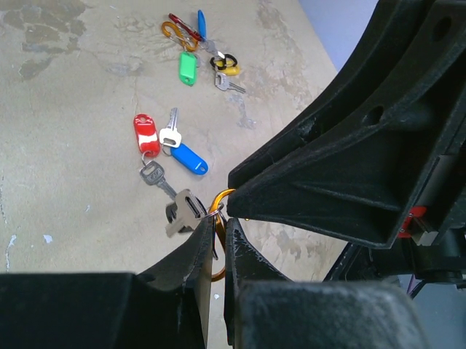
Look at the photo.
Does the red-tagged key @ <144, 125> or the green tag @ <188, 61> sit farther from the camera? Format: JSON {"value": "green tag"}
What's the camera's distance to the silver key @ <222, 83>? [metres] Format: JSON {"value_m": 0.389}
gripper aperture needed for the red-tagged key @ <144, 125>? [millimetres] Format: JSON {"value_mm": 21}
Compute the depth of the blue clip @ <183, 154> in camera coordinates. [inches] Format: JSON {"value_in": 12.3}
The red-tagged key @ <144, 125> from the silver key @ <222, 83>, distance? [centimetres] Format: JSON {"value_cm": 14.2}
